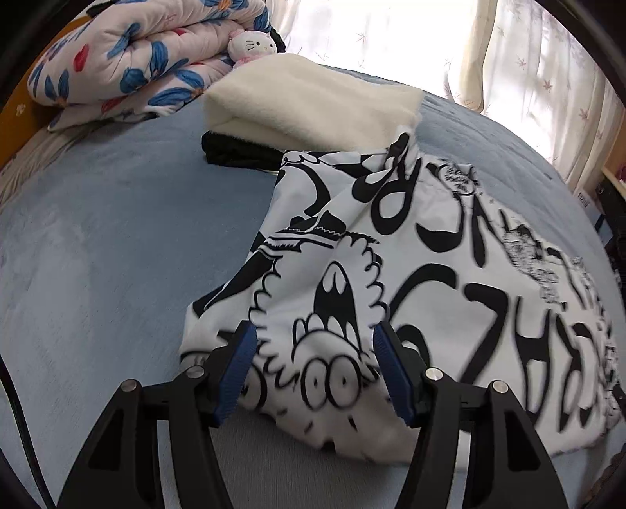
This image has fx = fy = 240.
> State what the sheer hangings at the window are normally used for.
Privacy and softening daylight
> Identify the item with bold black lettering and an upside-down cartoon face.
It is a white piece of printed fabric, possibly a garment.
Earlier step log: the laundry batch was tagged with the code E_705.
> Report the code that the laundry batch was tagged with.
The laundry batch was tagged with the code E_705.
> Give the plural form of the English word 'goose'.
The plural of 'goose' is 'geese'.
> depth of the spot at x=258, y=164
9.9 inches
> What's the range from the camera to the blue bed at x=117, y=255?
6.2 inches
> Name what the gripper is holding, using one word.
Nothing
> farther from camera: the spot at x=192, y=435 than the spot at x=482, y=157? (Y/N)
N
